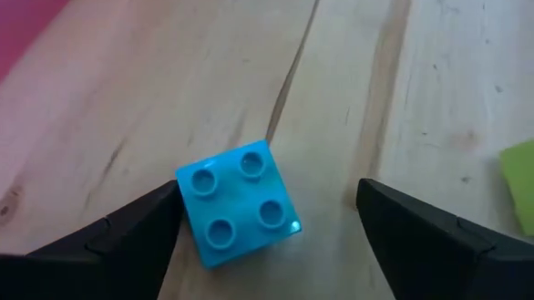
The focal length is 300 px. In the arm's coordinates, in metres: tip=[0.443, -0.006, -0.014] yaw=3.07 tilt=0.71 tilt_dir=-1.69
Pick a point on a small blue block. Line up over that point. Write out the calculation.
Small blue block: at (238, 203)
Spot straight below the gripper: (272, 191)
Gap right in the image ≈ -0.012 m
Gap up in the image ≈ -0.008 m
Image right, in the arm's axes = (cos(yaw), sin(yaw)) = (cos(3.07), sin(3.07)) = (-0.997, 0.072)
Image up, in the arm's axes = (-sin(yaw), cos(yaw)) = (-0.072, -0.997)
Move = gap right * image right + gap up * image up = -0.012 * (-0.997, 0.072) + (-0.008) * (-0.072, -0.997) = (0.013, 0.007) m
Target = tip + move = (0.443, -0.006) + (0.013, 0.007) = (0.456, 0.001) m
Length of the move = sqrt(0.013^2 + 0.007^2) = 0.015 m
Lined up already (within 0.02 m)? 0.015 < 0.02, so yes
